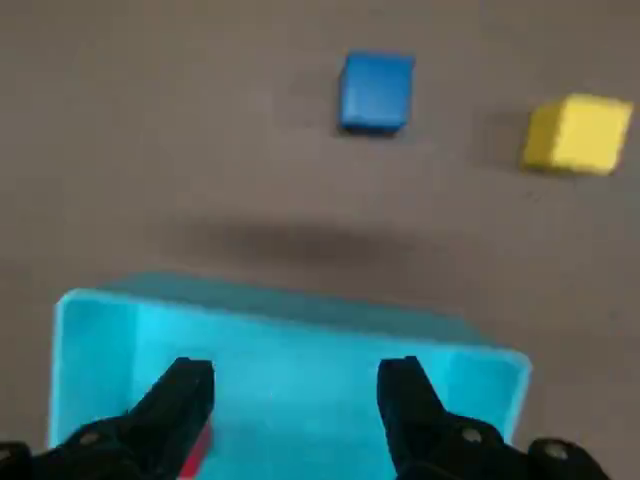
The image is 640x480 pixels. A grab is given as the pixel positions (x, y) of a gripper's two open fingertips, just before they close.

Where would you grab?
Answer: [[327, 94], [414, 103]]

